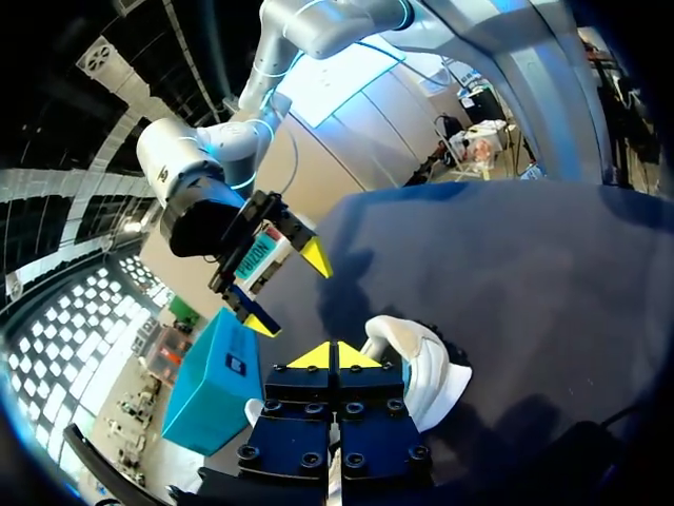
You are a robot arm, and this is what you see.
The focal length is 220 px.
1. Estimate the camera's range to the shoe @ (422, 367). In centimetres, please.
Roughly 14.6cm.
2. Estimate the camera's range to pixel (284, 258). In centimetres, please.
Roughly 178.2cm.
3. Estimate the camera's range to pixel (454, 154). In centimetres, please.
Roughly 191.0cm.
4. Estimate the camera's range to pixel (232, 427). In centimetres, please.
Roughly 34.6cm.
